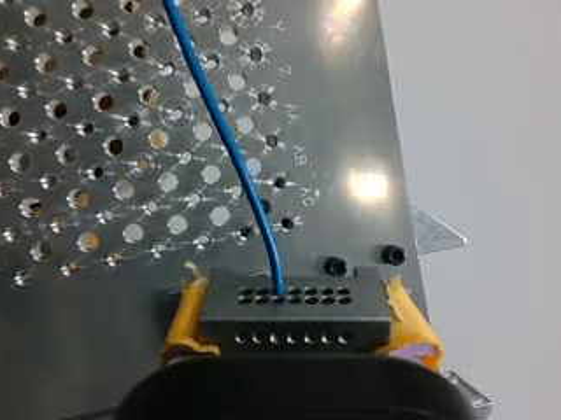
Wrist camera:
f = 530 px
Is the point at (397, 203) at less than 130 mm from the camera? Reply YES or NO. NO
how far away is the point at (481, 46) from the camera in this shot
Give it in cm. 28.3 cm
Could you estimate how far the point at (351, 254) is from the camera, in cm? 25.5 cm
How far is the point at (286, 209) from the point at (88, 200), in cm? 9.0 cm
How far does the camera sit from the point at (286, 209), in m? 0.250 m
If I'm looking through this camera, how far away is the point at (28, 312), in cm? 23.7 cm
